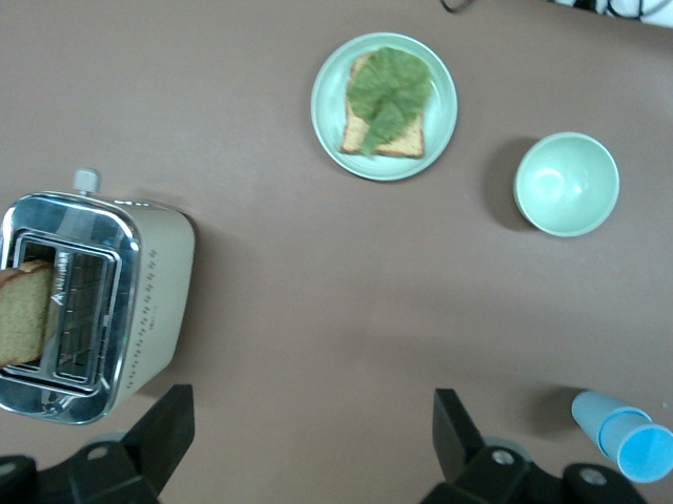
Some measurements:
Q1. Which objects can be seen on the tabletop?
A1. Toaster, bread, green leaf, plate, bowl, blue cups

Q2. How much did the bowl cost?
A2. Can't tell from the photo

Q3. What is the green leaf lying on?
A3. The green leaf is lying on a slice of bread.

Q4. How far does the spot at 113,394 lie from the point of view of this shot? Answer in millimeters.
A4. Around 446 millimeters.

